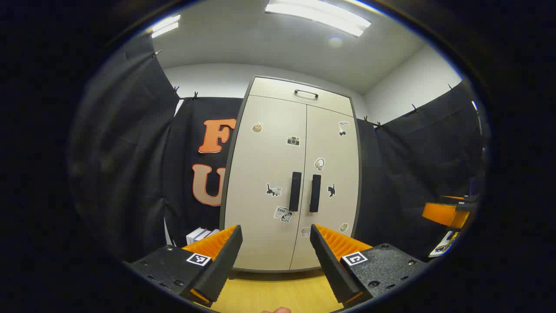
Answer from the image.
> Point to the shoe cabinet. Answer 'not visible' if you can't see it.
(291, 174)
> How do the dark horizontal handle and the surface at (363, 213) compare, which is closer to the camera? Answer 'not visible' if you can't see it.
Closer: the dark horizontal handle
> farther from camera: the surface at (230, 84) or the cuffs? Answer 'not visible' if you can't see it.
not visible
> Compute the depth of the surface at (273, 188) in camera coordinates.
Roughly 0.464 meters.
